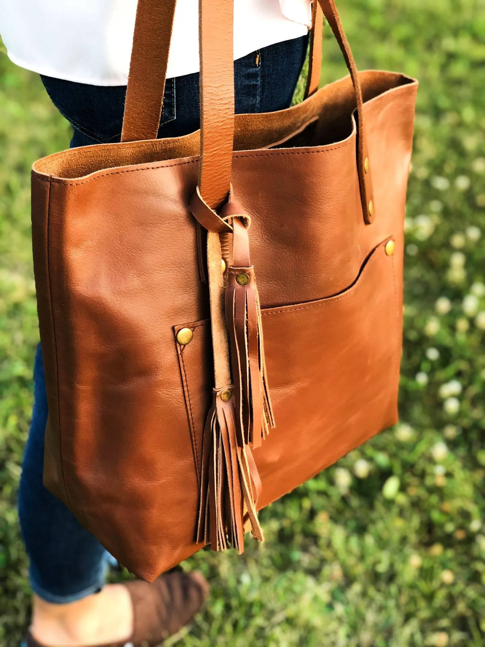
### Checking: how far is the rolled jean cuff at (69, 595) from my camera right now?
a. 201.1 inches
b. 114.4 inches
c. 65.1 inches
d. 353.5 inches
c.

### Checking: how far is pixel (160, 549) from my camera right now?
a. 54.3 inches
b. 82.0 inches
a.

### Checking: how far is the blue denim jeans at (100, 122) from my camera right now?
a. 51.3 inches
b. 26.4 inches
a.

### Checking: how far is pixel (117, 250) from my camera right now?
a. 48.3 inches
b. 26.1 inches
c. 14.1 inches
a.

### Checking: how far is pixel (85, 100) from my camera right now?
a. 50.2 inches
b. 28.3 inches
a.

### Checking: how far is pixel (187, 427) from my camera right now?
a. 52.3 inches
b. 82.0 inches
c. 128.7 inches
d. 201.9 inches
a.

